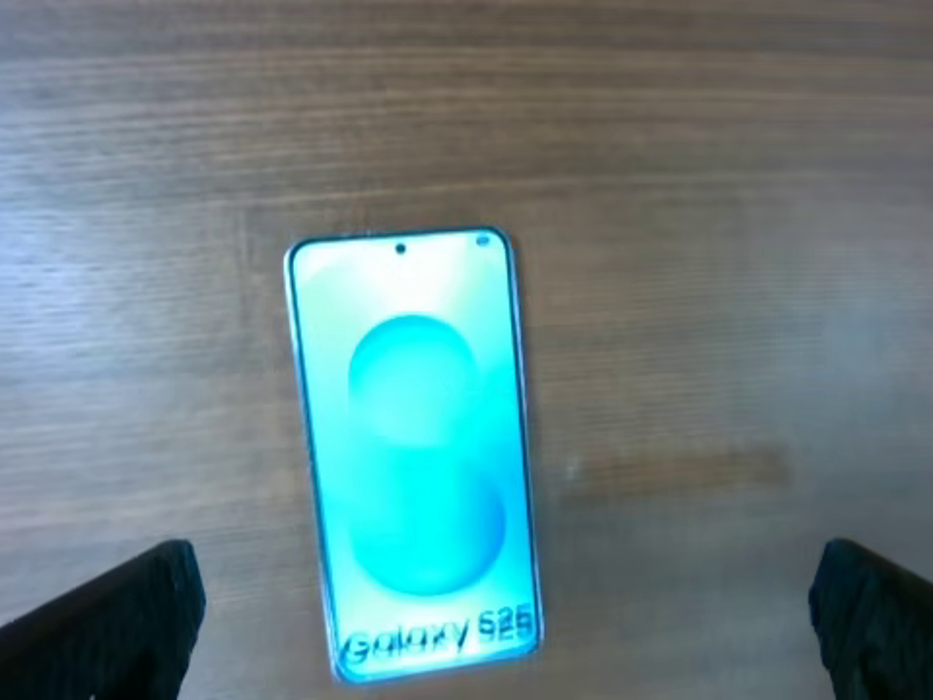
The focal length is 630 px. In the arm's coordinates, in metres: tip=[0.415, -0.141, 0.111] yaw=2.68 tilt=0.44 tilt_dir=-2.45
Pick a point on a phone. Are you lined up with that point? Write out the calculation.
Phone: at (401, 298)
Where the gripper would land: (444, 436)
Gap right in the image ≈ -0.014 m
Gap up in the image ≈ 0.044 m
Image right, in the arm's axes = (cos(yaw), sin(yaw)) = (cos(2.68), sin(2.68)) = (-0.895, 0.445)
Image up, in the arm's axes = (-sin(yaw), cos(yaw)) = (-0.445, -0.895)
Move = gap right · image right + gap up · image up = -0.014 · (-0.895, 0.445) + 0.044 · (-0.445, -0.895) = (-0.007, -0.046) m
Goal = tip + move = (0.415, -0.141) + (-0.007, -0.046) = (0.408, -0.187) m
Distance to move = √((-0.007)² + (-0.046)²) = 0.047 m
Lined up (within 0.02 m)? 0.047 ≥ 0.02, so no
